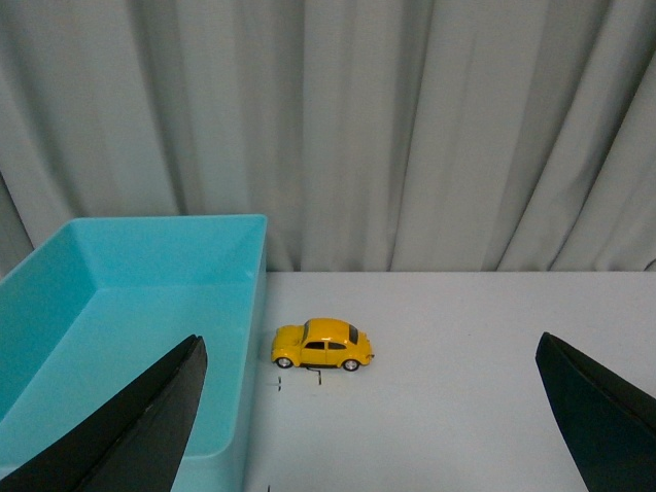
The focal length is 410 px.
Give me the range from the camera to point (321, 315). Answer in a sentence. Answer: It's roughly 50.4 cm from the lens.
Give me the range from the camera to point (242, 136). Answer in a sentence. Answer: Point (242, 136) sits about 46.8 cm away.
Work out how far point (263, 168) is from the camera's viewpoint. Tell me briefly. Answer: Somewhere near 49.8 cm.
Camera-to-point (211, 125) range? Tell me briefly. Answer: 46.0 cm, roughly.
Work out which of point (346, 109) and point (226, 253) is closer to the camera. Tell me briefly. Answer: Point (346, 109), by the look of it.
